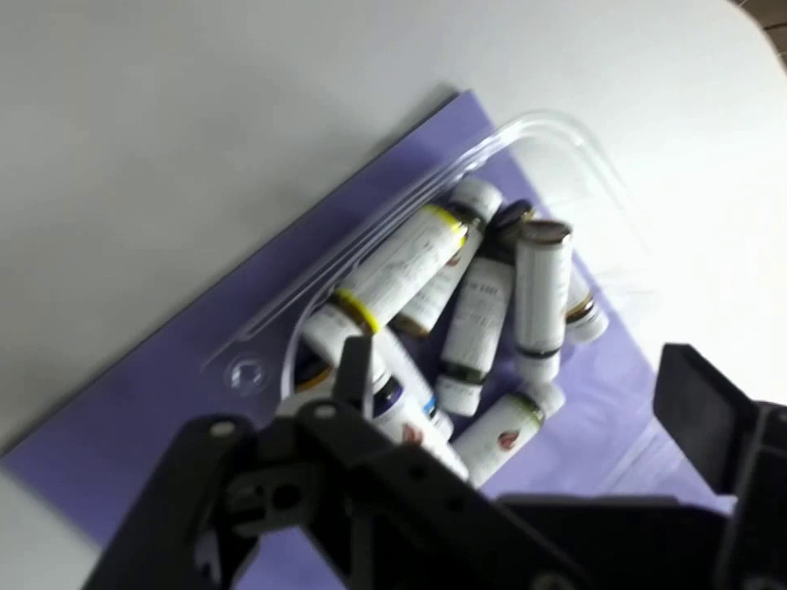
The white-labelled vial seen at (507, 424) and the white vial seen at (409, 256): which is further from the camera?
white-labelled vial

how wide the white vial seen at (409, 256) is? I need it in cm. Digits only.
2.3

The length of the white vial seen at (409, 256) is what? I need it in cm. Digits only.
5.6

